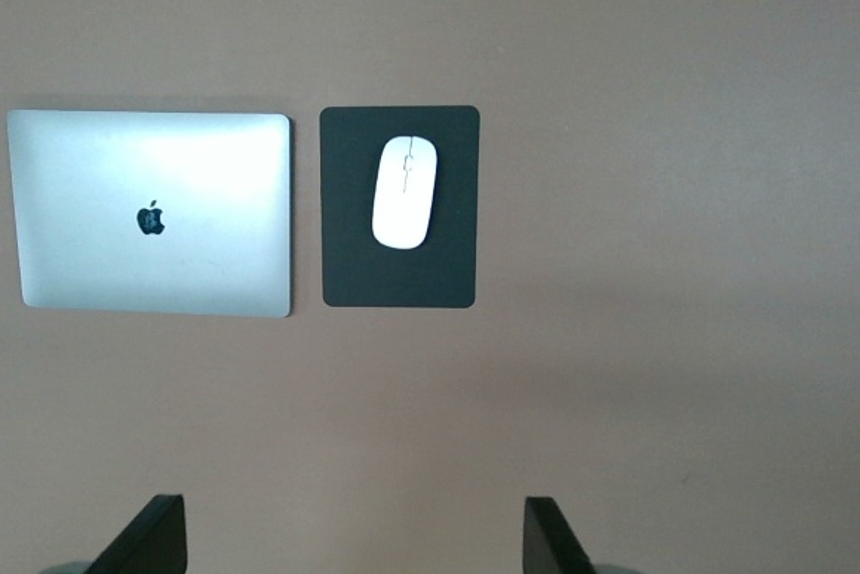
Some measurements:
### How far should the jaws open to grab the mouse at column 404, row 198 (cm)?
5.9 cm

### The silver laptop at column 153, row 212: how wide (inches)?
8.3 in

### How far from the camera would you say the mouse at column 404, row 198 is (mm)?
591 mm

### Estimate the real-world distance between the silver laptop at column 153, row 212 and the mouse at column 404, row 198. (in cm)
26.9 cm

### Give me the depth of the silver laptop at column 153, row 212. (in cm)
61.4 cm

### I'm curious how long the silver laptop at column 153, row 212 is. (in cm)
30.5 cm

